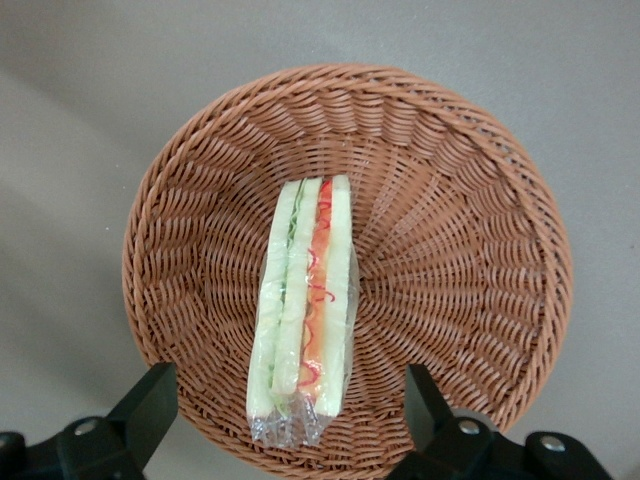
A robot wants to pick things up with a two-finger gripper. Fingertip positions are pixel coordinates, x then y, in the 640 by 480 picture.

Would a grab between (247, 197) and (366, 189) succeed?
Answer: No

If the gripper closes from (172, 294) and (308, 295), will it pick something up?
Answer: No

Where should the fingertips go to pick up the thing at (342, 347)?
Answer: [[231, 345], [374, 341]]

